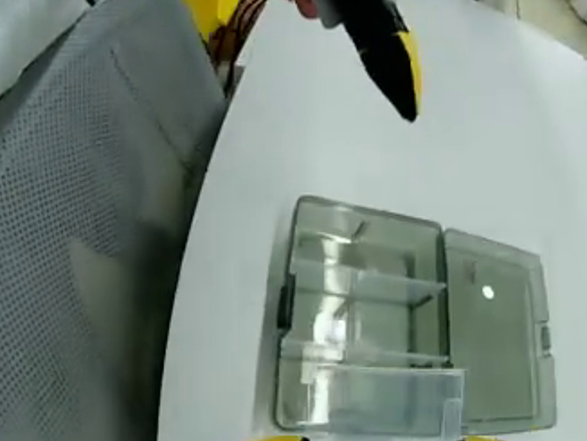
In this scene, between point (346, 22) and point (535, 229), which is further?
point (535, 229)

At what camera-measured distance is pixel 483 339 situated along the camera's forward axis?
0.874 ft

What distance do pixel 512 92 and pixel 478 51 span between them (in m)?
0.100

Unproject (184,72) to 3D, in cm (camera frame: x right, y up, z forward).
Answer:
(-10.5, 13.5, 32.3)

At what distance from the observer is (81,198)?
9.59 inches

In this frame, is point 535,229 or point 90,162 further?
point 535,229

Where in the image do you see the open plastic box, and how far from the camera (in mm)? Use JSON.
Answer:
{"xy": [355, 213], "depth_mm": 286}

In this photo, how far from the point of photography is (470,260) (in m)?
0.297

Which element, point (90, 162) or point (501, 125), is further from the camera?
point (501, 125)

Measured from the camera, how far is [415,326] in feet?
0.941

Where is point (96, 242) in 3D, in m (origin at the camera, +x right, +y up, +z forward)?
(-0.145, -0.011, 0.251)

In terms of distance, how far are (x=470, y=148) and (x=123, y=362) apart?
414 mm

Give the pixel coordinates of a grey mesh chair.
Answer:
(42,299)

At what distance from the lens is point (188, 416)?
0.237m

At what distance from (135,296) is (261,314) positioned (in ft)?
0.329

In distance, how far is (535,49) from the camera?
1.989 ft

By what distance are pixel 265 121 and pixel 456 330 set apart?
10.47 inches

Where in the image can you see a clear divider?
(382,414)

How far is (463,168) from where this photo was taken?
0.389 m

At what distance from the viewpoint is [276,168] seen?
350 mm
